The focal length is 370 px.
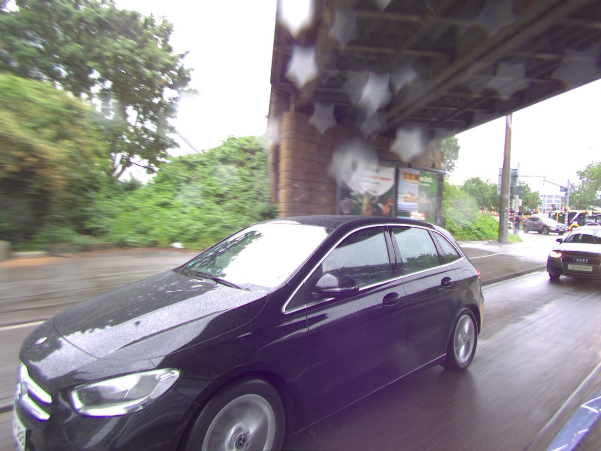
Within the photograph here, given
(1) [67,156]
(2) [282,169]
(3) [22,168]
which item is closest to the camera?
(3) [22,168]

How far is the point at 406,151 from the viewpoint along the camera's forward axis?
17478mm

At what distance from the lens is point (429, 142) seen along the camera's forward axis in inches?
799

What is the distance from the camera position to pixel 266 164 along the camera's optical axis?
1797cm

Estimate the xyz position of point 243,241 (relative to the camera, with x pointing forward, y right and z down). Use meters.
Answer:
(3.73, -0.57, 0.15)

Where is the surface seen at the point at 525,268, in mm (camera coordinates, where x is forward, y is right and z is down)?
(11009, 6560, 1215)

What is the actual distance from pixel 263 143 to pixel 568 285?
1614cm

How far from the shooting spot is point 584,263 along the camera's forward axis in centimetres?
914

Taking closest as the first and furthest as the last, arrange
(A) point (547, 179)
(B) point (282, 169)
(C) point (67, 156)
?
(C) point (67, 156) → (B) point (282, 169) → (A) point (547, 179)

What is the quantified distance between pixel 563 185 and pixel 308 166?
44816 millimetres

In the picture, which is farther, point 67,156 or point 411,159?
point 411,159

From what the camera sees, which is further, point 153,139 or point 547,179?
point 547,179

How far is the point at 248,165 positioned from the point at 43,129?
38.9 feet

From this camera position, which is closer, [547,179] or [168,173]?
[168,173]

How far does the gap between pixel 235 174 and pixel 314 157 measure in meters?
6.50

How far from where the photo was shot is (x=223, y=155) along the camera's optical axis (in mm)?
19984

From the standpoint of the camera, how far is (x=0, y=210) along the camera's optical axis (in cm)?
889

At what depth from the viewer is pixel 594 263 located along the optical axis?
902 centimetres

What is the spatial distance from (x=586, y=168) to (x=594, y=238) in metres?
74.5

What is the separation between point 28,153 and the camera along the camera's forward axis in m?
8.33

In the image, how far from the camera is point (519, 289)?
8.21 meters

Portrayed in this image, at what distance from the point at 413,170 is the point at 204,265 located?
1579 centimetres

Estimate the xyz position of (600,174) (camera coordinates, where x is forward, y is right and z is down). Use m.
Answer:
(65.32, 51.92, -8.40)
